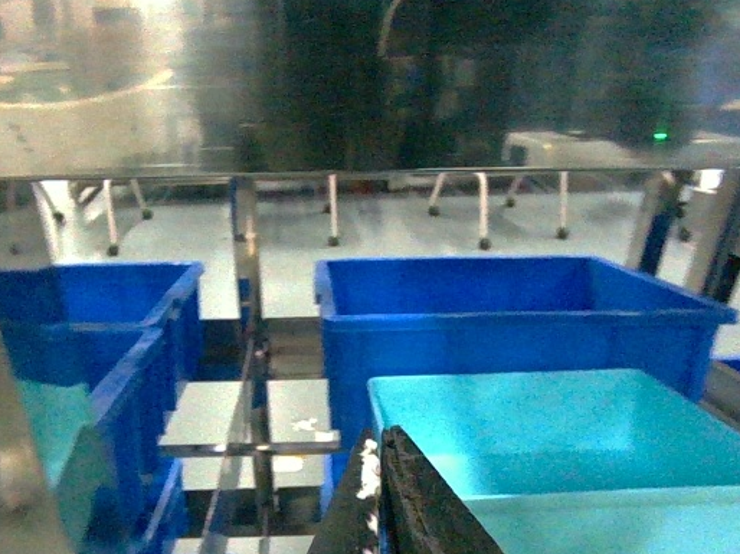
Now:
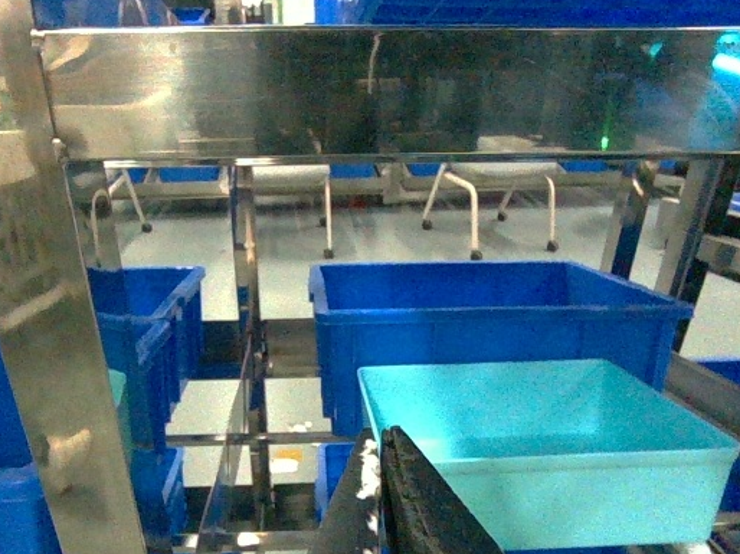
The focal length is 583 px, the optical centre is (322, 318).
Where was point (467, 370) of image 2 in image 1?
[486, 381]
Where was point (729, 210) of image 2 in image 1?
out of view
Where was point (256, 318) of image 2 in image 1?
[258, 317]
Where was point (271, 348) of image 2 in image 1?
[274, 347]
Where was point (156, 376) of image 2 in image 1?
[148, 386]
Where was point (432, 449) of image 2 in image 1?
[444, 467]
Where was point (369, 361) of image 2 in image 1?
[379, 371]
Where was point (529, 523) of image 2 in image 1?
out of view
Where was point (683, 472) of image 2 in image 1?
[737, 509]
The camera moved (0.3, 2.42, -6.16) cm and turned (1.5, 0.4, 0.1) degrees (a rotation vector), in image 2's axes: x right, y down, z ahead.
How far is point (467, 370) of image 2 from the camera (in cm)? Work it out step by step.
Same point in image 1: (486, 381)
Lens distortion: small
With the camera's turn undone = (486, 381) rotated by (-1.5, -0.4, -0.1) degrees = (482, 396)
Parallax in y = 396 - 370 = 26 px
Pixels from centre = 396 - 318 = 78 px
Depth = (focal length * move down - pixels from centre * move ahead) / parallax = (583 * 2.42 - 78 * (-6.16)) / 26 = (1410.86 - (-480.48)) / 26 = 1891.34 / 26 = 72.7 cm
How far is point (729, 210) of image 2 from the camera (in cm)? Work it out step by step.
Same point in image 1: out of view, so can't triangulate
Estimated depth ≈ 97.2 cm
